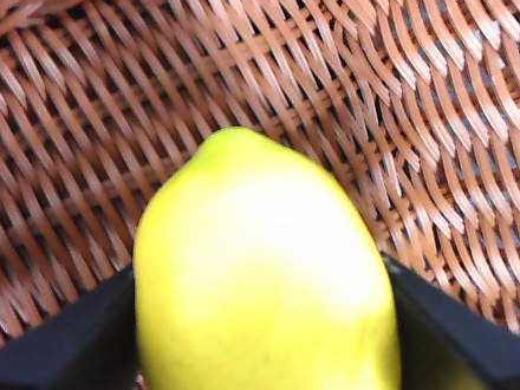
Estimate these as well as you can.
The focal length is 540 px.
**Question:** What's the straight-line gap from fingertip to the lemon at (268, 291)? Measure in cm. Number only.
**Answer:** 4.1

